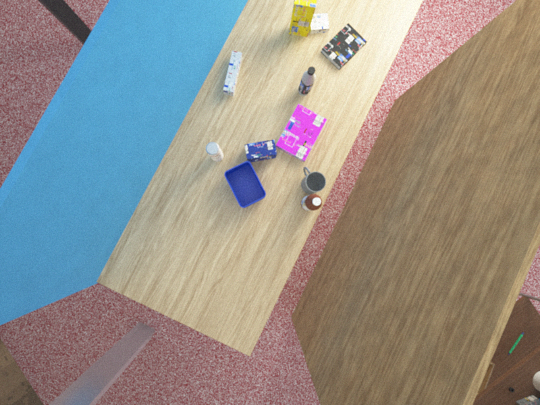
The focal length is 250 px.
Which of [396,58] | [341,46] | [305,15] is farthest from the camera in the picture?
[396,58]

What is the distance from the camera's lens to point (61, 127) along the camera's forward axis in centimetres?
57.3

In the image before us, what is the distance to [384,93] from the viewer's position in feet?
6.688

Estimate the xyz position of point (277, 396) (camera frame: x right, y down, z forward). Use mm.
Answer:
(58, 1439, 1886)

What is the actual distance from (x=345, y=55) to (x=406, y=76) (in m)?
1.214

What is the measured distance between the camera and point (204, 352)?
1874 millimetres

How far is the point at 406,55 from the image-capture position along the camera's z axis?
2.063m

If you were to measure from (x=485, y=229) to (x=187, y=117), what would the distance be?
1150 millimetres

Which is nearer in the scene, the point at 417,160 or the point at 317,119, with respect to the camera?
the point at 317,119

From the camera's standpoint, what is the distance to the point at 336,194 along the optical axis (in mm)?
1980

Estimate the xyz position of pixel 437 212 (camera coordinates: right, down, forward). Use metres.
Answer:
(0.604, 0.035, 0.920)

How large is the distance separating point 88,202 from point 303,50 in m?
1.079

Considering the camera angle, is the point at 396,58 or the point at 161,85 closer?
the point at 161,85

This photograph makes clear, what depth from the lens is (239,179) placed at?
113.4 centimetres

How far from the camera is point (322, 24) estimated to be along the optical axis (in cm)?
116.3

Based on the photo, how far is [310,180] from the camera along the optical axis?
3.772ft

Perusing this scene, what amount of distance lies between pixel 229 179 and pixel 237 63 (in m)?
0.515
